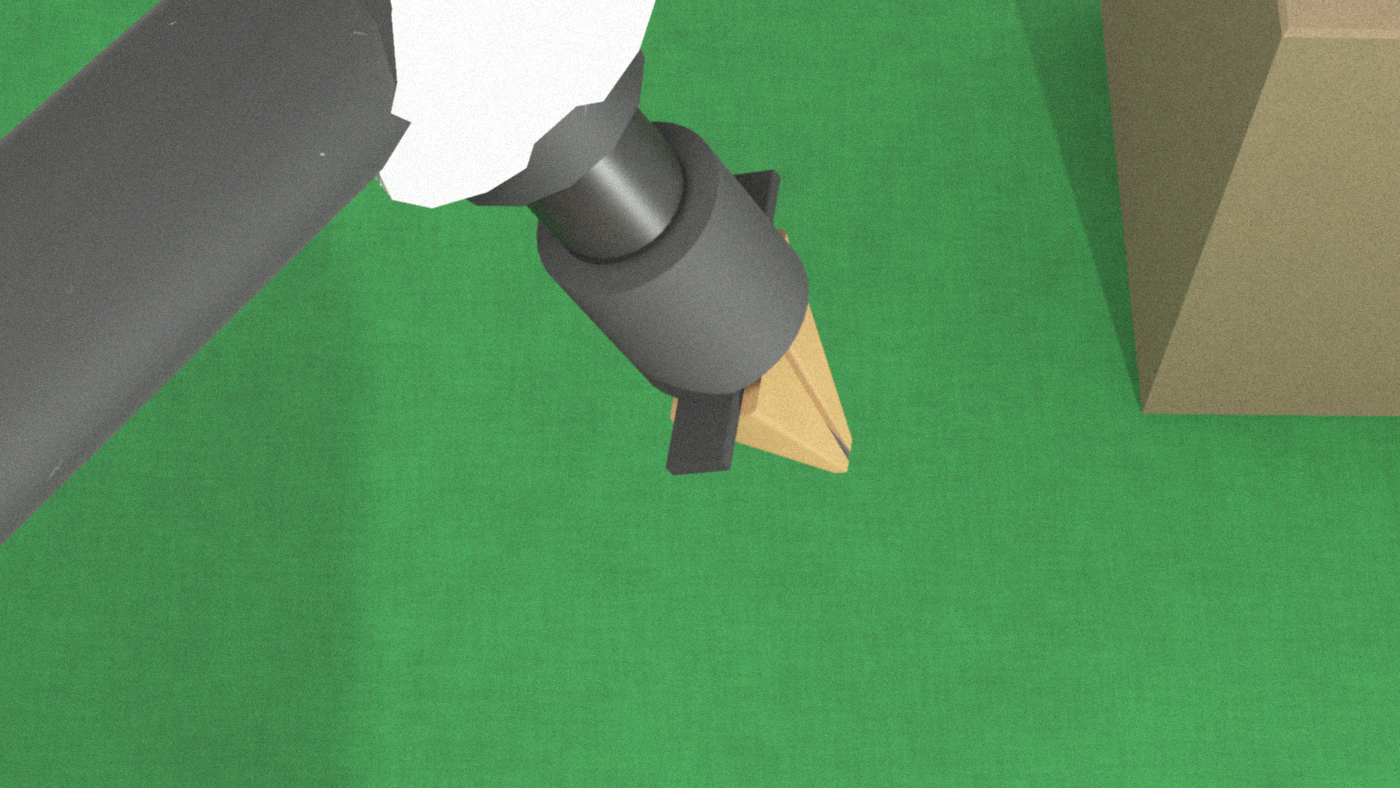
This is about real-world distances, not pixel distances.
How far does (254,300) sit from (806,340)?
1.430 meters

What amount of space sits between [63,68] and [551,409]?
1.534ft

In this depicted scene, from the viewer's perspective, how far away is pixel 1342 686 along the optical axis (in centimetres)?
235.1

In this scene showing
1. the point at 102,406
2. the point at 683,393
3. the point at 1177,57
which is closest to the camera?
the point at 102,406

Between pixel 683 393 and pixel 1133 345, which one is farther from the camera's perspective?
pixel 1133 345

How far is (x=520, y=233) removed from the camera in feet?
8.169

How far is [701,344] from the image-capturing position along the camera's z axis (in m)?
0.995

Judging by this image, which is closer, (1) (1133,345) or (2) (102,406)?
(2) (102,406)

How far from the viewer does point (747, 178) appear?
1057 mm

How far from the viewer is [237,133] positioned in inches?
31.64

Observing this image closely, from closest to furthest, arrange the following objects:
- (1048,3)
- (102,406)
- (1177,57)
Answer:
1. (102,406)
2. (1177,57)
3. (1048,3)

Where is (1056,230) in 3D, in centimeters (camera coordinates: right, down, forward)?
(26.7, -12.3, 252.2)

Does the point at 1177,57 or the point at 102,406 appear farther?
the point at 1177,57

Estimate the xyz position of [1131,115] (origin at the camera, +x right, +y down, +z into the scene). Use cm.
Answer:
(32.0, -20.7, 249.6)

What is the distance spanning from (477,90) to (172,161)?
0.102 m

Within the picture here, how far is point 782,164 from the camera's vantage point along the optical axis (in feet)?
8.318

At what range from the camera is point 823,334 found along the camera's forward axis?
2464mm

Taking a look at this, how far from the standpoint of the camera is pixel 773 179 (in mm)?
1053

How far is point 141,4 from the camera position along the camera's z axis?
8.427 feet

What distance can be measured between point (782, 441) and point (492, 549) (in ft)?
4.331

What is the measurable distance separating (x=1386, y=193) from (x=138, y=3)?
968mm

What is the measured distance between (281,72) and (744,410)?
9.74 inches

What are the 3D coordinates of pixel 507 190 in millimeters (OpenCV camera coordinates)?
(-53, -56, 921)
